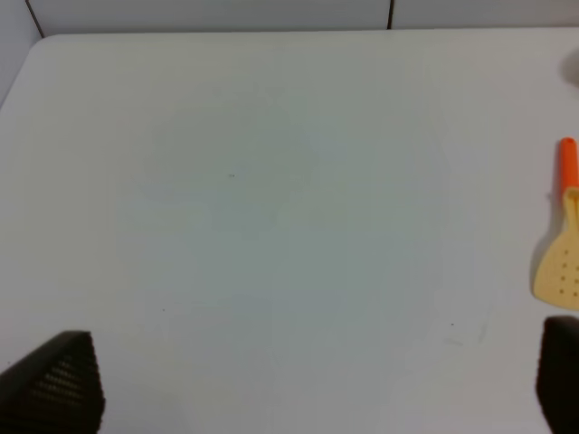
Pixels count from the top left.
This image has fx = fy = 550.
**Locate the white worktop and estimate the distance from the camera (millimeters). If it isn't there, say 'can't see it'.**
(271, 181), 482 mm

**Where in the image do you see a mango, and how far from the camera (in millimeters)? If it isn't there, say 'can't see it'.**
can't see it

**Which is further into the scene, the spatula or pixel (546, 124)? If it isn't there, say 'can't see it'.**
pixel (546, 124)

